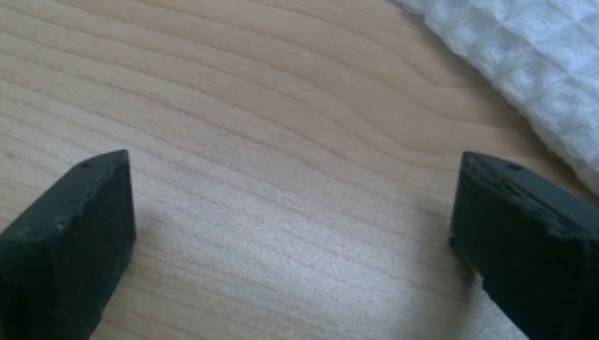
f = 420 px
The estimated depth of the cloth at column 547, row 26 from the camera is 0.123 meters.
The estimated depth of pixel column 164, row 24 from the camera is 0.131 meters.
The estimated depth of pixel column 596, row 16 from the camera is 0.123 meters.
The estimated depth of pixel column 319, row 294 from the camera is 0.097 meters.
The estimated depth of pixel column 55, row 171 from the camera is 0.105 meters.
The estimated depth of pixel column 105, row 70 from the camera is 0.121 meters.
Pixel column 541, row 135 appears at a camera distance of 0.123 meters.
The distance between the lens and pixel column 16, row 6 is 0.130 meters.
